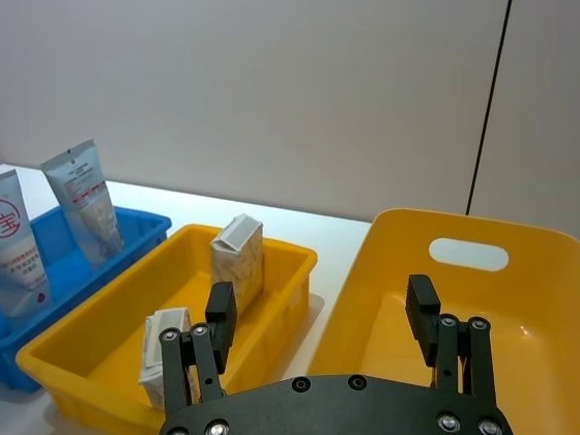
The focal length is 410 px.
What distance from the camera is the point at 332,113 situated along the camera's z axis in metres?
0.599

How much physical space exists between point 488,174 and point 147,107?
0.556 m

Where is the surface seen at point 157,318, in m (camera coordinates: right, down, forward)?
(-0.103, 0.079, 0.320)

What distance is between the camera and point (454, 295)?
45.8cm

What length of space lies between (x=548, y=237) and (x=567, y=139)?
0.189 metres

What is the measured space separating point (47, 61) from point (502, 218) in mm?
799

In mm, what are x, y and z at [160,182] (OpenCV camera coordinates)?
(-244, -65, 777)

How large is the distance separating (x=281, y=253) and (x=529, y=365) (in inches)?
11.10

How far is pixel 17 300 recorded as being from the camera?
0.422 metres

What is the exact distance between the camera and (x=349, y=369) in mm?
378

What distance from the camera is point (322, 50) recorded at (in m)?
0.561

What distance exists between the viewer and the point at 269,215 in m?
0.677

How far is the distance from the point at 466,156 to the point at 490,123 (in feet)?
0.177

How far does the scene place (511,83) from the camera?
49.9 centimetres

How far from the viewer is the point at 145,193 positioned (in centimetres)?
75.7

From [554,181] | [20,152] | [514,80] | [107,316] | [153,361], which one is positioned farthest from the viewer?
[20,152]

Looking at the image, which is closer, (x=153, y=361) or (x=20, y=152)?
(x=153, y=361)

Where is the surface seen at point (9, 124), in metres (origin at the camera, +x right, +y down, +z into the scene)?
(-0.561, -0.186, 0.835)

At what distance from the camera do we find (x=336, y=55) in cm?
55.7

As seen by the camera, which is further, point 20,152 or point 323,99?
point 20,152

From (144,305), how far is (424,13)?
476 millimetres

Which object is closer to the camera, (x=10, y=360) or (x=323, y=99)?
(x=10, y=360)

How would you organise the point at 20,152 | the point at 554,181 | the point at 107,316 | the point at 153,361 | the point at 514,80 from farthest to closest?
the point at 20,152 → the point at 554,181 → the point at 514,80 → the point at 107,316 → the point at 153,361
